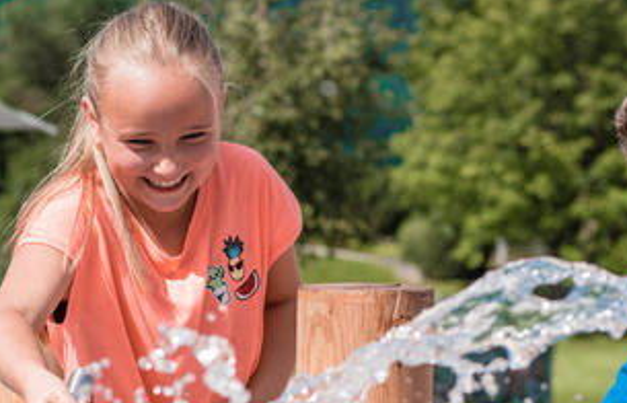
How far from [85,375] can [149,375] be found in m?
0.49

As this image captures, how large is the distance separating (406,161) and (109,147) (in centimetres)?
2436

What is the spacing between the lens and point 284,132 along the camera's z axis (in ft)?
56.3

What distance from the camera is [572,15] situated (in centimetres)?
2451

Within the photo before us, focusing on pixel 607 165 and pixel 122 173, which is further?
pixel 607 165

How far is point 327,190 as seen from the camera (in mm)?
17790

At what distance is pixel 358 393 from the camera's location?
1714mm

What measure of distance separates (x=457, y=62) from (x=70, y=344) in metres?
24.1

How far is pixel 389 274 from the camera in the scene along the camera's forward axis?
3193 cm

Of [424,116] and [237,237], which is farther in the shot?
[424,116]

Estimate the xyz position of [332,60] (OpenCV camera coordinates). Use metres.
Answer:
(0.23, -1.75, 16.91)

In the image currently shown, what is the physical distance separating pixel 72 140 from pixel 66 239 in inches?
14.0

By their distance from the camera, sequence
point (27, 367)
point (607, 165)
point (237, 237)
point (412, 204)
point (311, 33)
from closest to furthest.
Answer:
point (27, 367) → point (237, 237) → point (311, 33) → point (607, 165) → point (412, 204)

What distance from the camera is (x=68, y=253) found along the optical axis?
7.90 feet

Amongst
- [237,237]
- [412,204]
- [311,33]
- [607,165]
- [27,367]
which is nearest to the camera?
[27,367]

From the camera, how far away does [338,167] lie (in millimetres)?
17771

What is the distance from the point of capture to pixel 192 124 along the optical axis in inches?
90.8

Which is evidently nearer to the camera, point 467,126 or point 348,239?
point 348,239

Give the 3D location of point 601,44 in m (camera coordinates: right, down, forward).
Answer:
(5.34, -2.91, 25.15)

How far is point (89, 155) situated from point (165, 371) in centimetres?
46

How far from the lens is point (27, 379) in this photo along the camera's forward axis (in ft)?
6.90

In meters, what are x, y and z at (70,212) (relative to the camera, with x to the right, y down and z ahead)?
(-0.44, 0.02, 2.43)

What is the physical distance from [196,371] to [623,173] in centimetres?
2277
